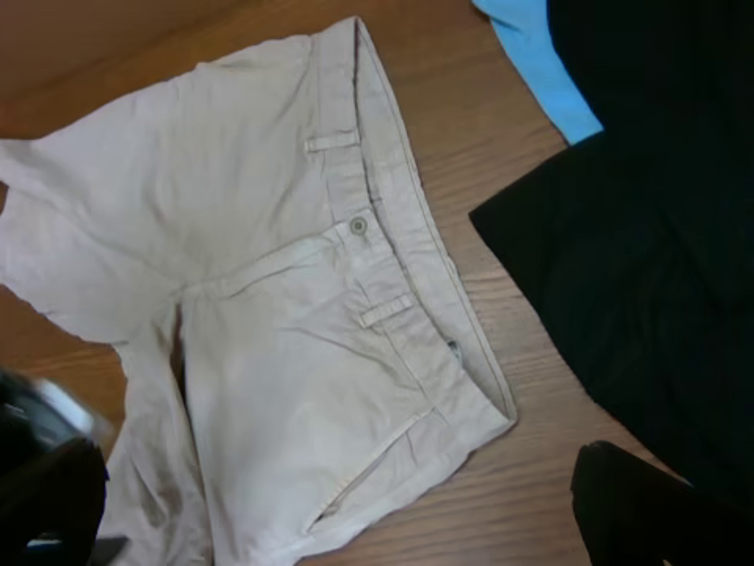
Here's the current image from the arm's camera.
What's the horizontal offset of the black garment at <665, 238> from the tool tip in this view in cm? right 25.0
Along the gripper's pointing direction, how far is the fingertip plane from the black garment at <665, 238> in cm? 29.7
